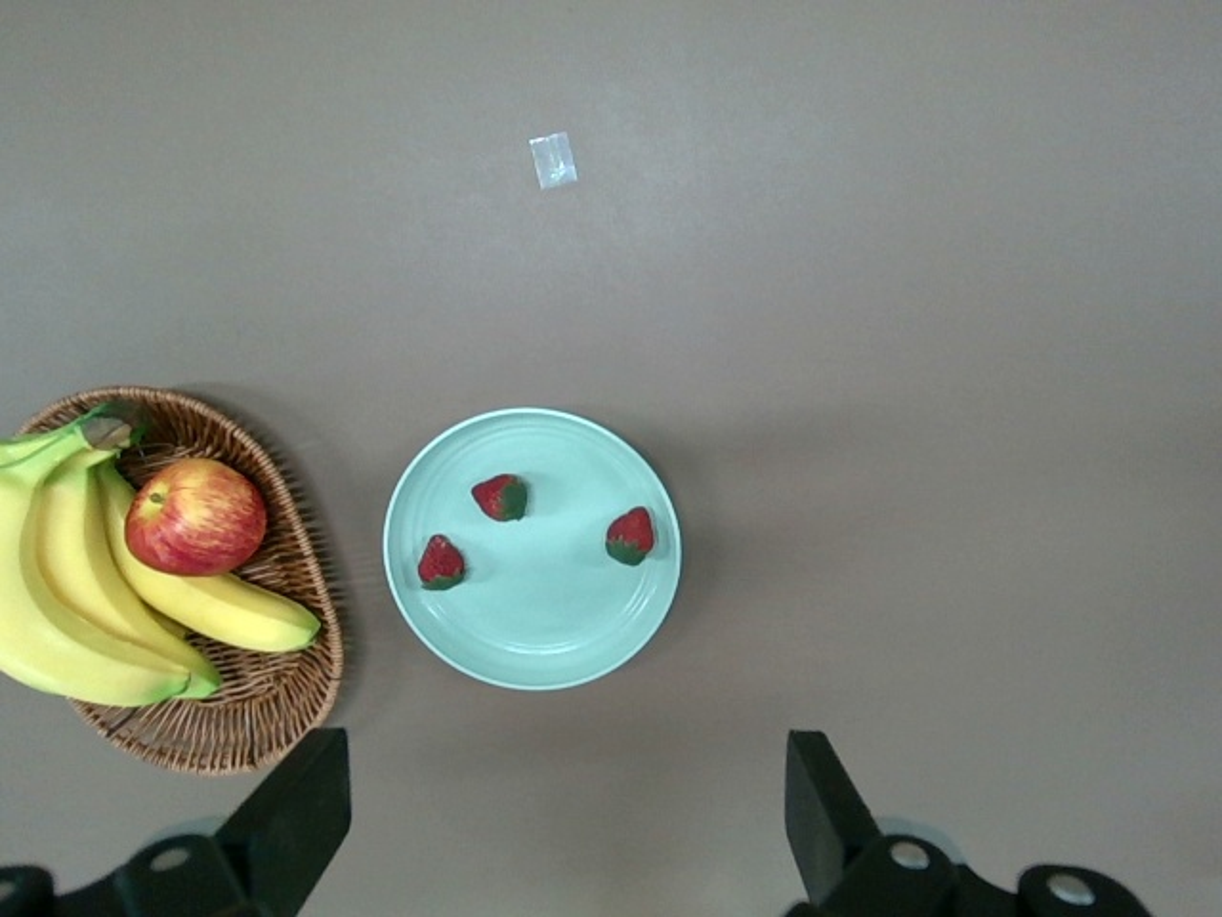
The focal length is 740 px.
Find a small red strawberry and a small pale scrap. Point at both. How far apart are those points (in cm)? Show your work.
Small red strawberry: at (631, 535), depth ≈ 48.4 cm
Small pale scrap: at (554, 153), depth ≈ 45.9 cm
Gap in the image plane ≈ 24.5 cm
Depth gap = 48.4 − 45.9 = 2.5 cm
Total distance = √(gap in the image plane² + depth gap²) = √(24.5² + 2.5²) = 24.6 cm
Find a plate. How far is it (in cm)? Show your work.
Pixel: (545, 616)
Opposite edges: (384, 549), (680, 549)
Size in the image = 680 − 384 = 296 px
Real size ≈ 19.8 cm
Distance = focal length × real size / size in the image = 740 × 19.8 / 296 = 49.5 cm
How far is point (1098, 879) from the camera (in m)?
0.095
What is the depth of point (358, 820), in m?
0.572
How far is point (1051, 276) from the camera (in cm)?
47.1
